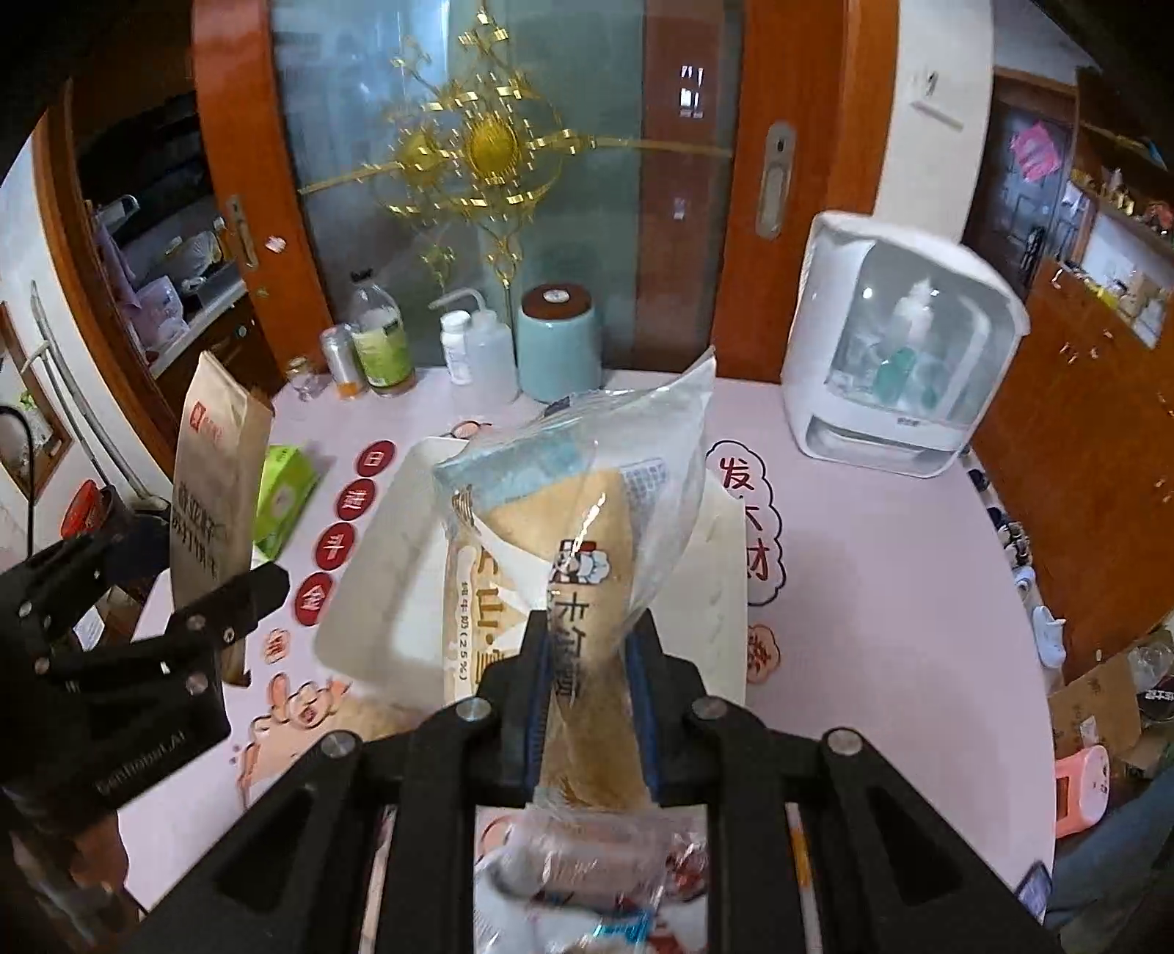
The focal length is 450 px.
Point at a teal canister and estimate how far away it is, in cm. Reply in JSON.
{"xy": [560, 336], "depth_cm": 50.8}
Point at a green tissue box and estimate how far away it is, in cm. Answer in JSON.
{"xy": [287, 475], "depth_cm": 44.6}
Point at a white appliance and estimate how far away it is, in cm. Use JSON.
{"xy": [907, 332], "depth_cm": 38.2}
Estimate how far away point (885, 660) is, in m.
0.356
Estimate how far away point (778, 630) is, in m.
0.386
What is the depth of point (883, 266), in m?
0.338
